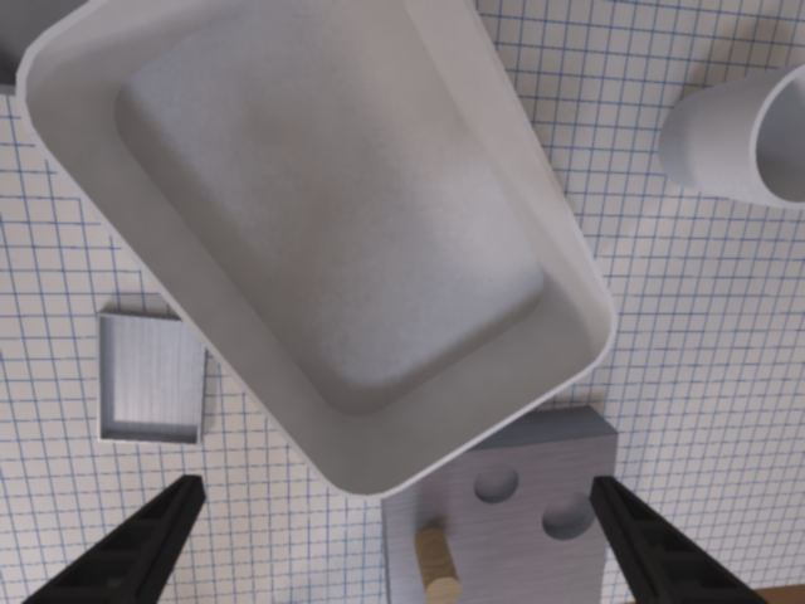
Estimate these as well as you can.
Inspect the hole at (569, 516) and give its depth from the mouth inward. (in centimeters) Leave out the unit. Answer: 1.1
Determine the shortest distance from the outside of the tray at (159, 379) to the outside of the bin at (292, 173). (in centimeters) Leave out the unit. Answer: 2.2
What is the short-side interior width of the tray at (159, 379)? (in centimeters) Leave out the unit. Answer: 5.7
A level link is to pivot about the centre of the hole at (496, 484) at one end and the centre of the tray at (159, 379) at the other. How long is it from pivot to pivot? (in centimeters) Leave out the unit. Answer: 22.7
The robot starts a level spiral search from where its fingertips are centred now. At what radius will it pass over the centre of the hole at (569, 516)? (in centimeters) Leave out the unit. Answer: 21.8
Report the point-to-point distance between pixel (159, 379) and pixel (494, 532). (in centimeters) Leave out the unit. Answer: 24.4
